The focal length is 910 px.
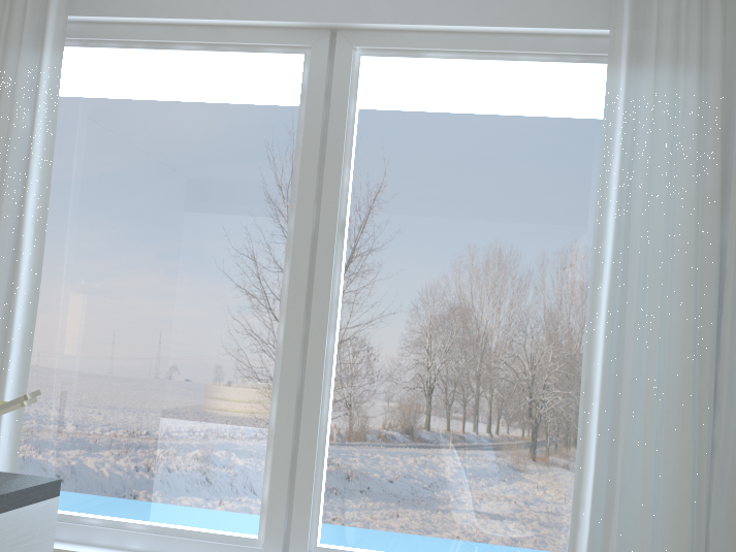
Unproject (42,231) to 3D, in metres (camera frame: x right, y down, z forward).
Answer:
(-1.18, -0.16, 3.29)

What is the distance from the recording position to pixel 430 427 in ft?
10.3

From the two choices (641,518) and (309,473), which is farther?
(309,473)

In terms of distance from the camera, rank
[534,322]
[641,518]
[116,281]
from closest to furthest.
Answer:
1. [641,518]
2. [534,322]
3. [116,281]

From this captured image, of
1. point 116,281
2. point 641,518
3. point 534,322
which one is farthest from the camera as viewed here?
point 116,281

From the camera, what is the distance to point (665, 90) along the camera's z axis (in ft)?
9.74

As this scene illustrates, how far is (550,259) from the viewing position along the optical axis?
3139 mm

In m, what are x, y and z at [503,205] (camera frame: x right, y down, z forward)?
(0.47, -0.24, 3.18)

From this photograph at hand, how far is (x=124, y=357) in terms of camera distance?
10.9ft

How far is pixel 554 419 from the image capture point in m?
3.09

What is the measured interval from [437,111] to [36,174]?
1.47m

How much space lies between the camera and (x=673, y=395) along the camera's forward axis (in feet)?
9.37

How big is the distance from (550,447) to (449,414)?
35 centimetres

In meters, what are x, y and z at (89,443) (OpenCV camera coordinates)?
(-1.01, 0.61, 3.30)

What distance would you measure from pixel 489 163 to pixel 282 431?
1.18 m

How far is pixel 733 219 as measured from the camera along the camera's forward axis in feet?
9.52

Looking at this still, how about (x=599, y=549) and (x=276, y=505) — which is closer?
(x=599, y=549)

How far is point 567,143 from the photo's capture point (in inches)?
125

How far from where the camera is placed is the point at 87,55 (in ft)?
11.3

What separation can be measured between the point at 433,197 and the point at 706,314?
975 millimetres

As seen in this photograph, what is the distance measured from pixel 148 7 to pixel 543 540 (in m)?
2.34

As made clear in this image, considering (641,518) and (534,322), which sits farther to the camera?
(534,322)

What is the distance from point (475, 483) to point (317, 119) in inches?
54.5
